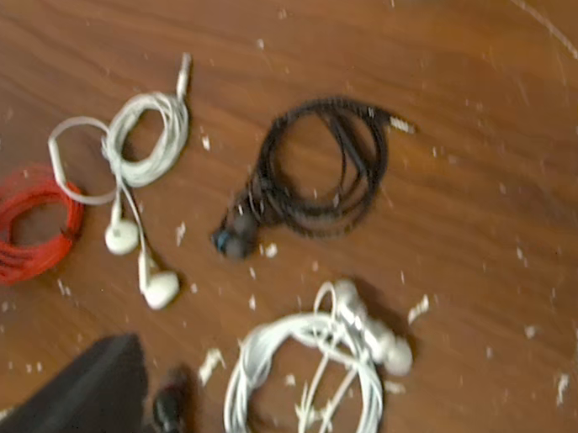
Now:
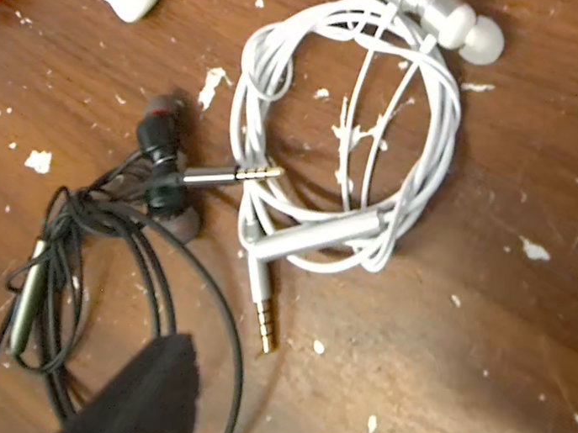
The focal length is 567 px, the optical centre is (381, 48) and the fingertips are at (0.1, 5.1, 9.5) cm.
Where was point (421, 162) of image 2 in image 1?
out of view
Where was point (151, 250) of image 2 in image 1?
out of view
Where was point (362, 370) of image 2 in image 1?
out of view
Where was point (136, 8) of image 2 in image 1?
[161, 299]
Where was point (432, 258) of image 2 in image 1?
out of view
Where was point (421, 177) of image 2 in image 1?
out of view
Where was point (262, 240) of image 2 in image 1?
out of view
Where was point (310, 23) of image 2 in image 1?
[289, 330]
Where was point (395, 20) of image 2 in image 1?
[345, 335]
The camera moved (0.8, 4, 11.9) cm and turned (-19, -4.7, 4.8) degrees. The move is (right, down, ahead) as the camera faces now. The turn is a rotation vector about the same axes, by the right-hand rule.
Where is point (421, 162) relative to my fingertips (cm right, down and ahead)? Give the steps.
In image 1: out of view, so can't triangulate
Depth ≈ 15.5 cm
Right of the camera ≈ 1.1 cm
Down from the camera ≈ 2.9 cm
Offset = (right, down, depth) - fingertips = (1.1, 2.9, 15.5) - (0.1, 5.1, 9.5) = (1.0, -2.2, 6.0) cm
Would closing now pinch that exact spot? no
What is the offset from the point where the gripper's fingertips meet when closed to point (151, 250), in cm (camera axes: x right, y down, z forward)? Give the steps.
In image 1: out of view, so can't triangulate
Depth ≈ 17.4 cm
Right of the camera ≈ -7.1 cm
Down from the camera ≈ 5.8 cm
Offset = (right, down, depth) - fingertips = (-7.1, 5.8, 17.4) - (0.1, 5.1, 9.5) = (-7.2, 0.7, 7.9) cm
Would closing now pinch that exact spot? no
